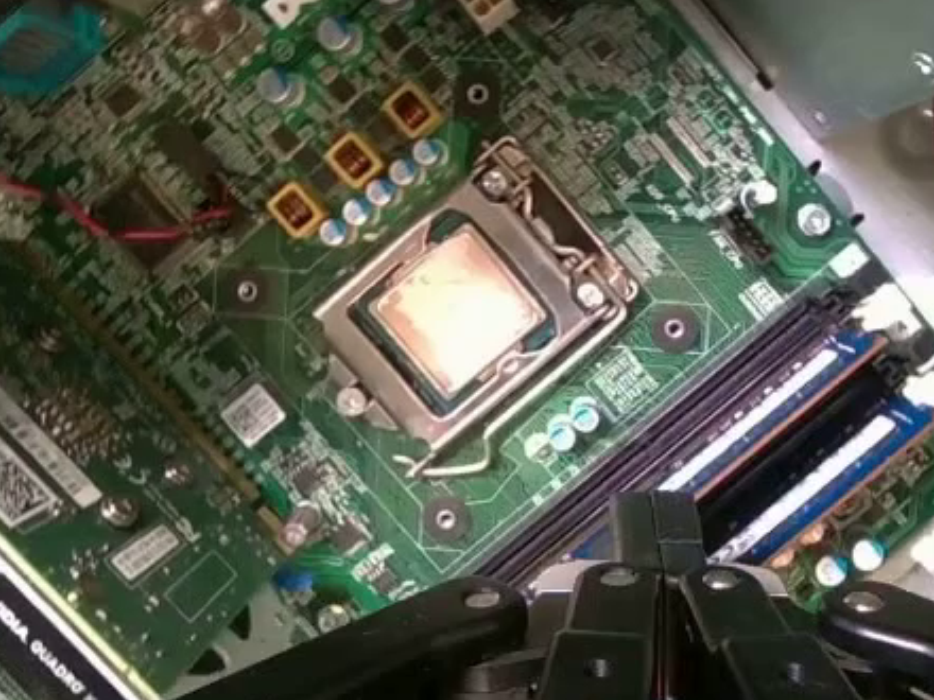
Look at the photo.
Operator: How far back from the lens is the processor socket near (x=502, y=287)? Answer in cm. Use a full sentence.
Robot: The estimated depth of the processor socket near (x=502, y=287) from the camera is 20.3 cm.
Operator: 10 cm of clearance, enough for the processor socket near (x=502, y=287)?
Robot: Yep
